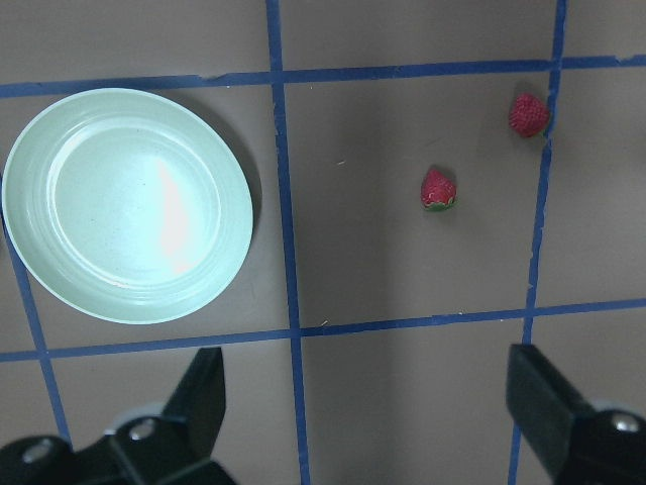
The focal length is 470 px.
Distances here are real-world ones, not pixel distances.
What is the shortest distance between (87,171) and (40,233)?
67 mm

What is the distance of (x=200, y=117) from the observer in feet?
1.22

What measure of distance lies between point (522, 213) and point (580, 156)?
0.240 feet

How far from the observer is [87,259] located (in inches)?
16.34

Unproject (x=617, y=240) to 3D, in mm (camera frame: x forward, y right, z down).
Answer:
(467, 284, 0)

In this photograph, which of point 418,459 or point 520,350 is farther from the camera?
point 418,459

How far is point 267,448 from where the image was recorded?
0.51 metres

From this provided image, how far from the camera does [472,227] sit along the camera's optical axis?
0.45 meters

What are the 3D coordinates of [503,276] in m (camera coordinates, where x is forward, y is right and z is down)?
(0.467, 0.170, 0.035)

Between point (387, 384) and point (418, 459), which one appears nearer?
point (387, 384)

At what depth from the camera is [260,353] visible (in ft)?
1.54

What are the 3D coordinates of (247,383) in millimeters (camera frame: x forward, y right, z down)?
(479, -84, 144)

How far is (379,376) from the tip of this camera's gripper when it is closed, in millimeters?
349

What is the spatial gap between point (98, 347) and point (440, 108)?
0.39m

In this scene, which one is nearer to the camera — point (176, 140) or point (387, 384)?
point (176, 140)

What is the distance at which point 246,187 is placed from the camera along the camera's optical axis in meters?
0.40

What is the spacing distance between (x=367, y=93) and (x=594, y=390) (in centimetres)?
40.9

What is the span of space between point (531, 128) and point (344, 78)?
0.16 meters

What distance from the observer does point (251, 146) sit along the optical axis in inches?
15.94

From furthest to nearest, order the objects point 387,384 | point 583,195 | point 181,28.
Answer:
point 387,384 > point 583,195 > point 181,28

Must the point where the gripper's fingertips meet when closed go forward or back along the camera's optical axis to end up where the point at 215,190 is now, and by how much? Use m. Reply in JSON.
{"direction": "forward", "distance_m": 0.247}

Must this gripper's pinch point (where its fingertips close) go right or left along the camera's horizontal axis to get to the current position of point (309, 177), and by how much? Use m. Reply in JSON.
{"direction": "left", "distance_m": 0.031}

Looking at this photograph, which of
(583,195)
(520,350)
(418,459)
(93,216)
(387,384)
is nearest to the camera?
(520,350)

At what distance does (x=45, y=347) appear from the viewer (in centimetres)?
44.6

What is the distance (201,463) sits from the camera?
8.2cm

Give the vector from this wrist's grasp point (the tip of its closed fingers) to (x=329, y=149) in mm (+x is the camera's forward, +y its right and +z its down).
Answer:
(253, -13, -119)

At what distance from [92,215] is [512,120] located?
1.212ft
